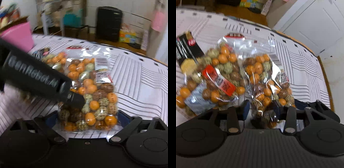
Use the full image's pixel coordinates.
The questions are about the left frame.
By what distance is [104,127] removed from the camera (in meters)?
0.114

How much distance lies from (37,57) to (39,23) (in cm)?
177.8

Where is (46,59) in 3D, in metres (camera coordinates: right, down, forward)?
(-0.088, -0.059, 0.208)

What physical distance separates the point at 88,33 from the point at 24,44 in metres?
1.474

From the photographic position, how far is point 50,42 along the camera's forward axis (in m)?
0.368

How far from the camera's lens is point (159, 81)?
203mm

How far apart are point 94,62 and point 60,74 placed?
0.346 feet

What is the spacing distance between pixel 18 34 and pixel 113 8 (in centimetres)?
129.1

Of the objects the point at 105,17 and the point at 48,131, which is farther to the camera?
the point at 105,17

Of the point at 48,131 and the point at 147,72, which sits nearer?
the point at 48,131

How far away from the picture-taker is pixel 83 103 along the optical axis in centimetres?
12.1

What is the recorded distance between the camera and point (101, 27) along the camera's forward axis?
1232mm

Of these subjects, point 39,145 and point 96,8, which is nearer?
point 39,145

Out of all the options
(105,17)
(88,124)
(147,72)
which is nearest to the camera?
(88,124)

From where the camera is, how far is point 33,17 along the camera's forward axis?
133.4 cm

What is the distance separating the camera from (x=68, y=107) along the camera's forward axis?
0.416 ft

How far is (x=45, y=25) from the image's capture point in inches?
33.52

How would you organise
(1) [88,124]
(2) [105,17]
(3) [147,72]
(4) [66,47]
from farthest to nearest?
(2) [105,17] > (4) [66,47] > (3) [147,72] > (1) [88,124]

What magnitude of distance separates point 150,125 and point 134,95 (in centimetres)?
12.4

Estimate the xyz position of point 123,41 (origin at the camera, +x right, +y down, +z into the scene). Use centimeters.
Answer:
(61.9, -69.8, 135.1)

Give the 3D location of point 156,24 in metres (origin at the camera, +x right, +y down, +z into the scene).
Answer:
(0.817, -0.712, 0.708)

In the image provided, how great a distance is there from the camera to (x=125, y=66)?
9.67 inches

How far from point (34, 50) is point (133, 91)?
361mm
